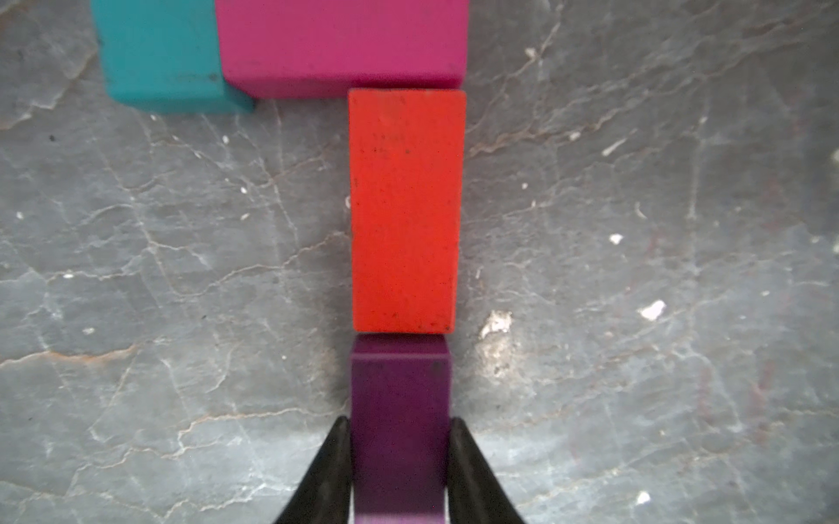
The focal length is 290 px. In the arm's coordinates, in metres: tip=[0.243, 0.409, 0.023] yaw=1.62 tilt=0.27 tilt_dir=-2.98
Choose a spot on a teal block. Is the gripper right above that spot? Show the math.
Teal block: pixel (159, 55)
Where the gripper would land: (408, 430)
Error right in the image: about -0.062 m
Error up in the image: about 0.100 m
Image right, in the arm's axes = (cos(yaw), sin(yaw)) = (cos(1.62), sin(1.62)) = (-0.049, 0.999)
Image up, in the arm's axes = (-sin(yaw), cos(yaw)) = (-0.999, -0.049)
Move = error right * image right + error up * image up = -0.062 * (-0.049, 0.999) + 0.100 * (-0.999, -0.049) = (-0.097, -0.067) m
New position = tip + move = (0.243, 0.409) + (-0.097, -0.067) = (0.146, 0.342) m
Length of the move = sqrt((-0.097)^2 + (-0.067)^2) = 0.118 m
Lined up (within 0.02 m)? 0.118 >= 0.02, so no
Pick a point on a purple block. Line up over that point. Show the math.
Purple block: pixel (399, 399)
Where the gripper would land: (408, 430)
Error right in the image: about -0.002 m
Error up in the image: about 0.017 m
Image right, in the arm's axes = (cos(yaw), sin(yaw)) = (cos(1.62), sin(1.62)) = (-0.049, 0.999)
Image up, in the arm's axes = (-sin(yaw), cos(yaw)) = (-0.999, -0.049)
Move = error right * image right + error up * image up = -0.002 * (-0.049, 0.999) + 0.017 * (-0.999, -0.049) = (-0.017, -0.003) m
New position = tip + move = (0.243, 0.409) + (-0.017, -0.003) = (0.226, 0.406) m
Length of the move = sqrt((-0.017)^2 + (-0.003)^2) = 0.017 m
Already lined up (within 0.02 m)? 0.017 < 0.02, so yes
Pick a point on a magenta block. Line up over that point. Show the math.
Magenta block: pixel (340, 45)
Where the gripper would land: (408, 430)
Error right in the image: about -0.017 m
Error up in the image: about 0.102 m
Image right, in the arm's axes = (cos(yaw), sin(yaw)) = (cos(1.62), sin(1.62)) = (-0.049, 0.999)
Image up, in the arm's axes = (-sin(yaw), cos(yaw)) = (-0.999, -0.049)
Move = error right * image right + error up * image up = -0.017 * (-0.049, 0.999) + 0.102 * (-0.999, -0.049) = (-0.101, -0.022) m
New position = tip + move = (0.243, 0.409) + (-0.101, -0.022) = (0.142, 0.387) m
Length of the move = sqrt((-0.101)^2 + (-0.022)^2) = 0.103 m
Already lined up (within 0.02 m)? 0.103 >= 0.02, so no
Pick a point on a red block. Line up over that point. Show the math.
Red block: pixel (404, 208)
Where the gripper would land: (408, 430)
Error right in the image: about -0.002 m
Error up in the image: about 0.065 m
Image right, in the arm's axes = (cos(yaw), sin(yaw)) = (cos(1.62), sin(1.62)) = (-0.049, 0.999)
Image up, in the arm's axes = (-sin(yaw), cos(yaw)) = (-0.999, -0.049)
Move = error right * image right + error up * image up = -0.002 * (-0.049, 0.999) + 0.065 * (-0.999, -0.049) = (-0.065, -0.005) m
New position = tip + move = (0.243, 0.409) + (-0.065, -0.005) = (0.178, 0.404) m
Length of the move = sqrt((-0.065)^2 + (-0.005)^2) = 0.065 m
Already lined up (within 0.02 m)? 0.065 >= 0.02, so no
